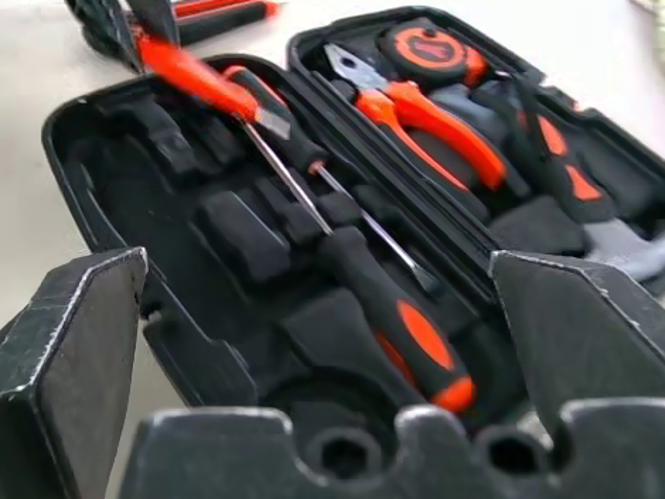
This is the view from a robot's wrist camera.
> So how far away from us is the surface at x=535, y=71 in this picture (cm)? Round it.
About 36 cm from the camera.
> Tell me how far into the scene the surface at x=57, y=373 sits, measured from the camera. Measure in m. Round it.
Somewhere near 0.06 m.
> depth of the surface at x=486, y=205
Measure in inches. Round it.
It's roughly 12 in from the lens.
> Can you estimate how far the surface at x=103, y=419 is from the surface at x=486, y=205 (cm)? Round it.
Straight line: 25 cm.
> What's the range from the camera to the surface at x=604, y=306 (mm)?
72 mm.
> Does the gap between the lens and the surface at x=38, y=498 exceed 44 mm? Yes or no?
yes
